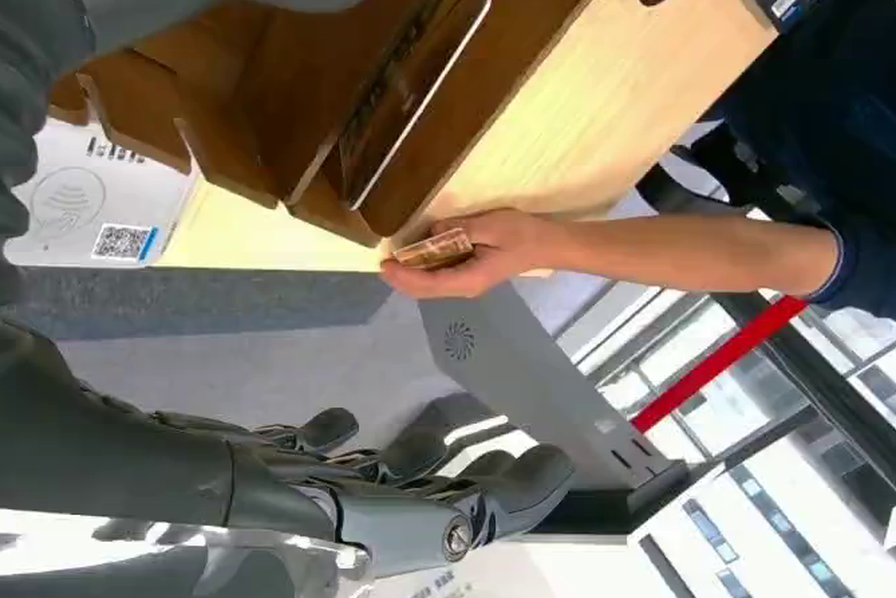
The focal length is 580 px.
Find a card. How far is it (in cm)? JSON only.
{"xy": [446, 248], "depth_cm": 43.4}
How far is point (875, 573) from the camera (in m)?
2.94
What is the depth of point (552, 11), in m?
0.14
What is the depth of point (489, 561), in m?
3.17
